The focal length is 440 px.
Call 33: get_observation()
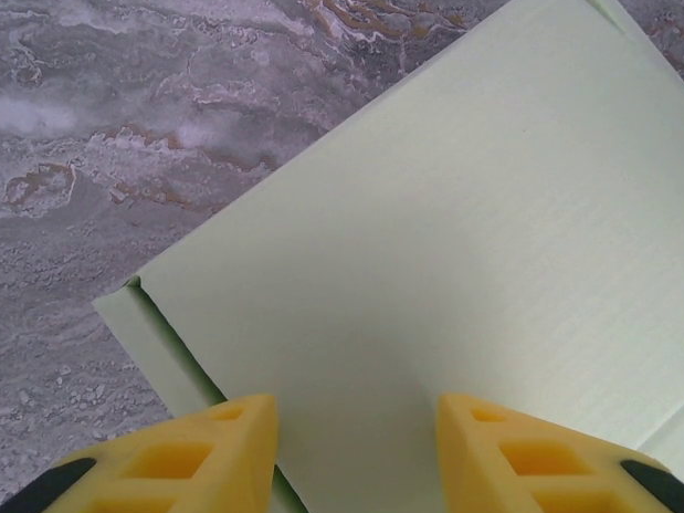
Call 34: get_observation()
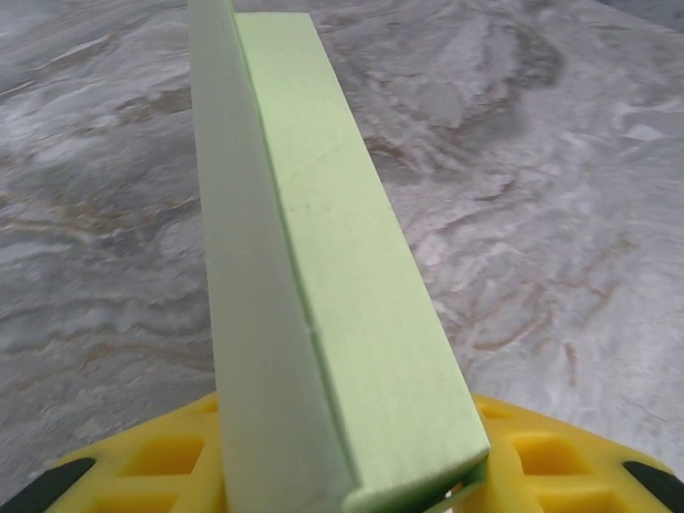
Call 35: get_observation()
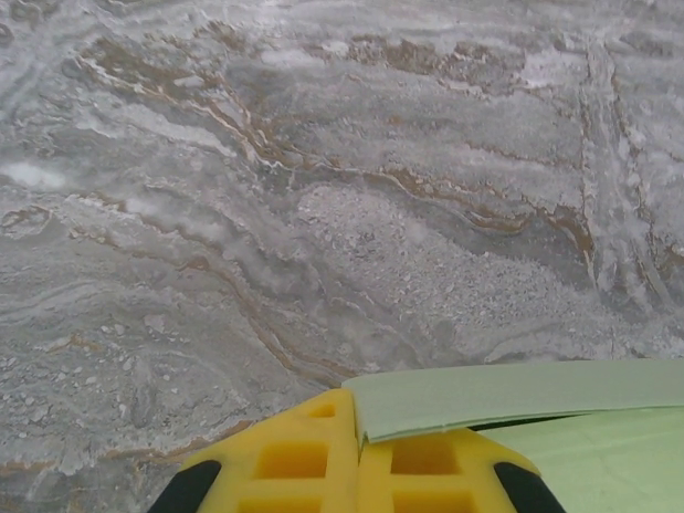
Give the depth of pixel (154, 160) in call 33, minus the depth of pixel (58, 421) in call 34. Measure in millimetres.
-30 millimetres
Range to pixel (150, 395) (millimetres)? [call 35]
191 millimetres
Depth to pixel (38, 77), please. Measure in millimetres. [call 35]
245 millimetres
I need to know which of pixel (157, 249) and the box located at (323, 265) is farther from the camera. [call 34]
Pixel (157, 249)
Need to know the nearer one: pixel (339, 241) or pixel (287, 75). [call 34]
Pixel (339, 241)
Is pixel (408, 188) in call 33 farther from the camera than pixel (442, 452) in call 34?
Yes
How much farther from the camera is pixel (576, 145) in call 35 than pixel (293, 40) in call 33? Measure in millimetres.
112 millimetres
